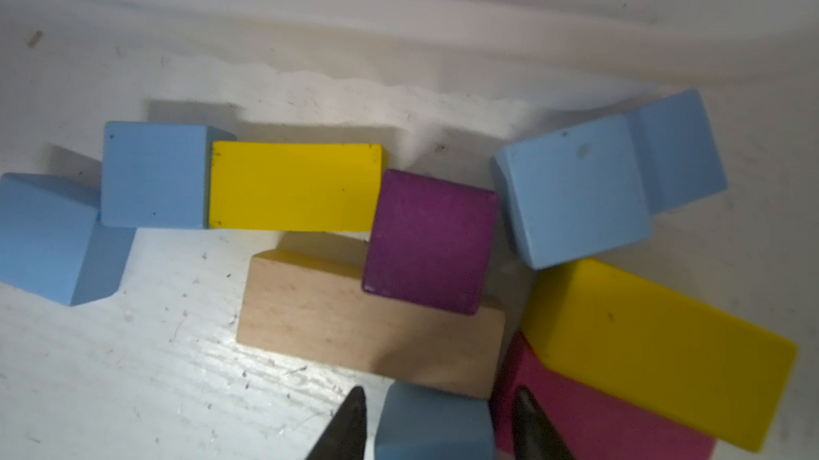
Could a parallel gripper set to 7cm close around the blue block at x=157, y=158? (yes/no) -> yes
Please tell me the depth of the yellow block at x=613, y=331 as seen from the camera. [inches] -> around 3.4in
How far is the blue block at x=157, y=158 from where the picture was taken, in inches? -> around 3.9in
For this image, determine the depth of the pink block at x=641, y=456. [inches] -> around 3.9in
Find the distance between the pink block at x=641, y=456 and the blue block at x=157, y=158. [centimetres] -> around 15.9cm
